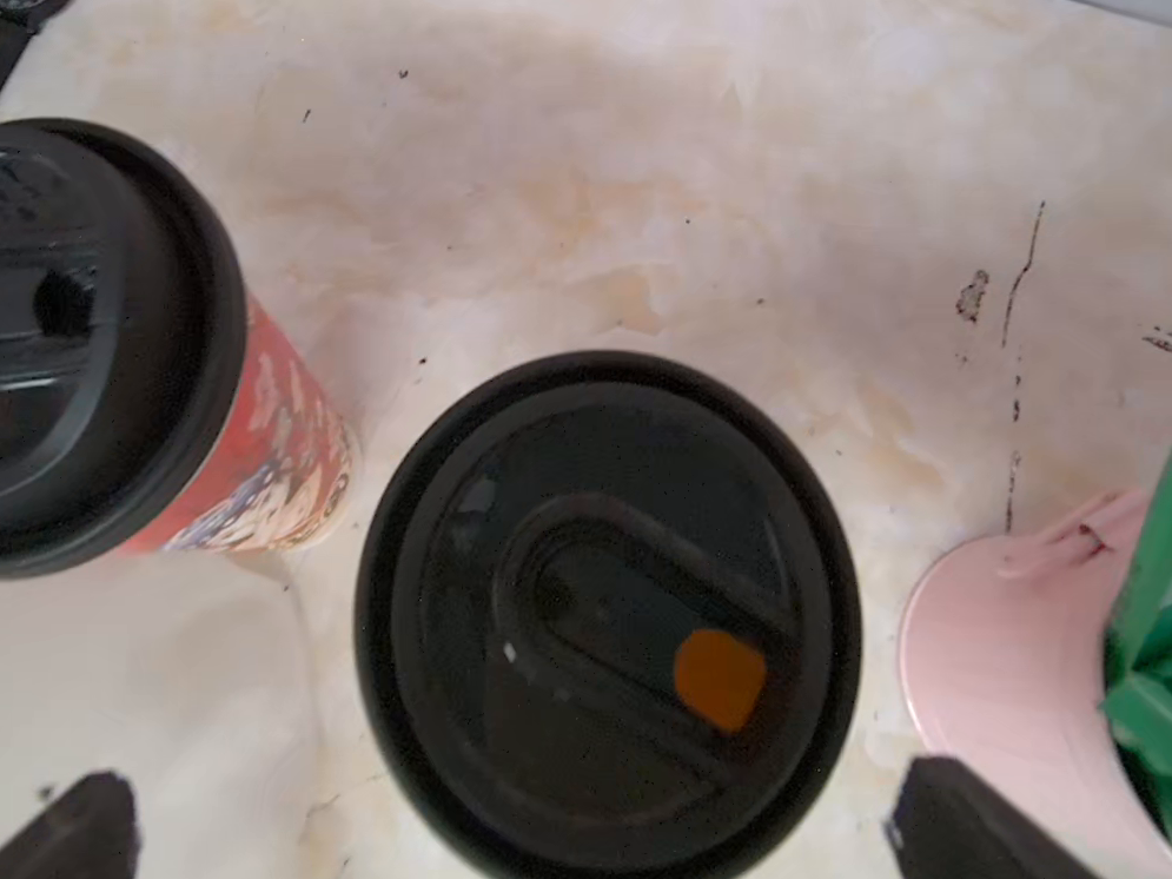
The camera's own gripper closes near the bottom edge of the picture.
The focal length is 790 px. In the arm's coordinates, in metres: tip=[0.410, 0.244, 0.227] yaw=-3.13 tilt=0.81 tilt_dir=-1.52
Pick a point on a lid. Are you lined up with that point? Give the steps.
Lid: pixel (609, 636)
Going straight down, the gripper lands at: (523, 803)
Gap right in the picture ≈ 0.014 m
Gap up in the picture ≈ 0.023 m
Picture right, in the arm's axes = (cos(yaw), sin(yaw)) = (cos(-3.13), sin(-3.13)) = (-1.000, -0.012)
Picture up, in the arm's axes = (-sin(yaw), cos(yaw)) = (0.012, -1.000)
Move = gap right × picture right + gap up × picture up = 0.014 × (-1.000, -0.012) + 0.023 × (0.012, -1.000) = (-0.014, -0.023) m
Target = tip + move = (0.410, 0.244) + (-0.014, -0.023) = (0.396, 0.221) m
Length of the move = √((-0.014)² + (-0.023)²) = 0.027 m
Lined up (within 0.02 m)? 0.027 ≥ 0.02, so no
